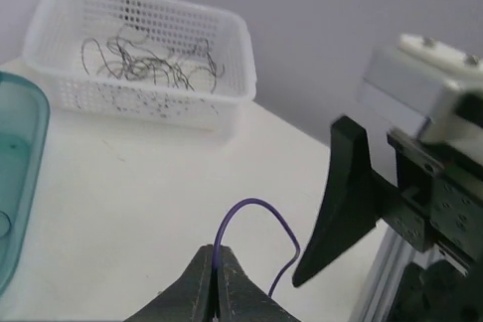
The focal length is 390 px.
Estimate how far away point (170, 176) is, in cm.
61.8
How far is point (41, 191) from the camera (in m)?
0.551
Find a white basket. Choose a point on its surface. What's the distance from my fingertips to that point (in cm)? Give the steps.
Where the fingertips would meet: at (214, 254), depth ≈ 14.9 cm
White basket: at (79, 10), depth ≈ 71.0 cm
Forward = object depth - fingertip depth = 71.0 - 14.9 = 56.1 cm
Right of the fingertips ≈ -25.6 cm
Down from the fingertips ≈ -38.4 cm
Distance = sqrt(forward^2 + right^2 + down^2) = sqrt(56.1^2 + (-25.6)^2 + (-38.4)^2) = 72.6 cm
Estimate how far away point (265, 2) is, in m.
0.711
